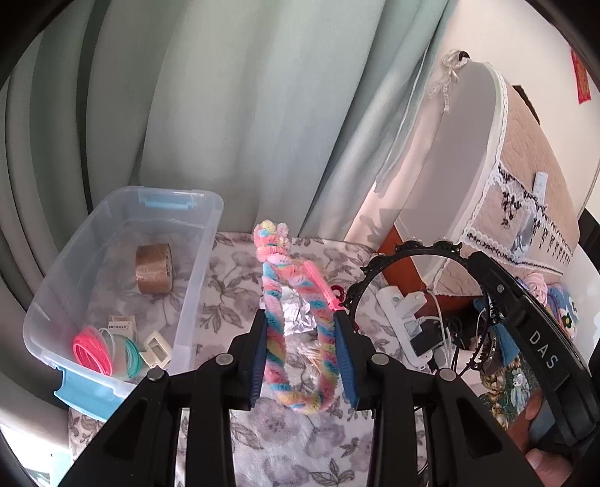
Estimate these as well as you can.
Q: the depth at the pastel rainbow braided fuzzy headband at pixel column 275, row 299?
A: about 0.12 m
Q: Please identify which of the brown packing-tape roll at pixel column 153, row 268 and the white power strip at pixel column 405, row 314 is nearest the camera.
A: the brown packing-tape roll
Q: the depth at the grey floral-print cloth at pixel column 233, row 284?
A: about 0.42 m
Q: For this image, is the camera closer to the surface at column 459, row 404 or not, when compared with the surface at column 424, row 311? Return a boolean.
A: true
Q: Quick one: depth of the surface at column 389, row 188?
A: about 0.51 m
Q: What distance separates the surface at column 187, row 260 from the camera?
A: about 0.43 m
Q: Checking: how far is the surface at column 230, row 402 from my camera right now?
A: about 0.07 m
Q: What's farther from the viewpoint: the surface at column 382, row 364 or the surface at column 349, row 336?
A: the surface at column 349, row 336
